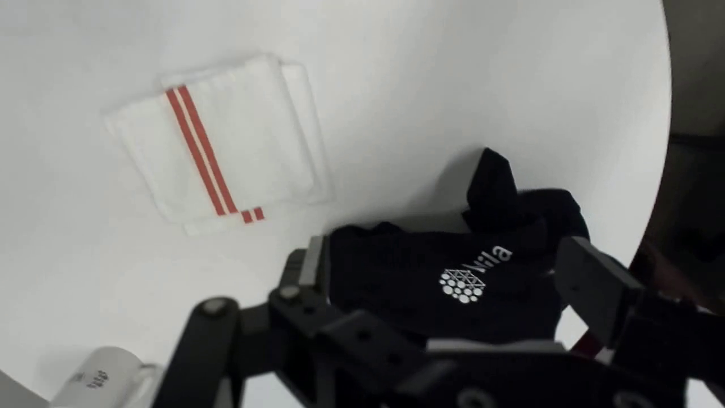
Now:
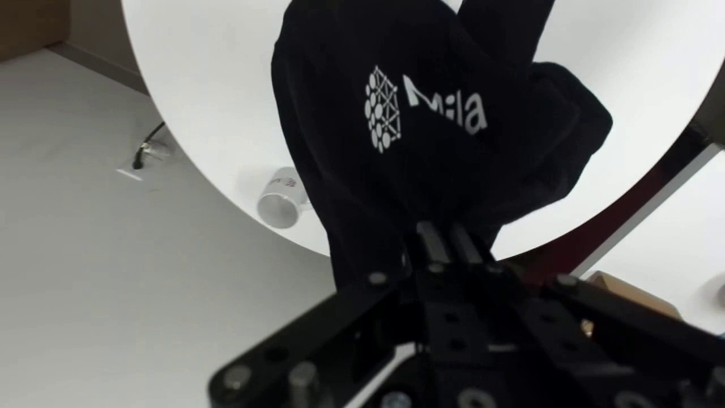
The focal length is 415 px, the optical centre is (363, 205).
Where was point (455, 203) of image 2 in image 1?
moved
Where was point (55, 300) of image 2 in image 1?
out of view
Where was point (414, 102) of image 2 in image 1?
moved
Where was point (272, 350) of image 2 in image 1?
on the gripper
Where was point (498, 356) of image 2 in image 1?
on the gripper
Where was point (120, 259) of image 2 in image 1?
out of view
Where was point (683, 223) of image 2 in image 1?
hidden
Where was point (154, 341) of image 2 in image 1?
out of view
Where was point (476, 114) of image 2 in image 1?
moved
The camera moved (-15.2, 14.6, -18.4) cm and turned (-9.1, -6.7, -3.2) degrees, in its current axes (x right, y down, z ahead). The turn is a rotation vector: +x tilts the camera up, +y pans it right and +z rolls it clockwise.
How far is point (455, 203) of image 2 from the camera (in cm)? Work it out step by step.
Same point in image 1: it moved, so can't triangulate
Depth ≈ 18.1 cm
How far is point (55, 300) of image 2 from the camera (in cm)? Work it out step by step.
Same point in image 1: out of view, so can't triangulate
Depth ≈ 89.1 cm
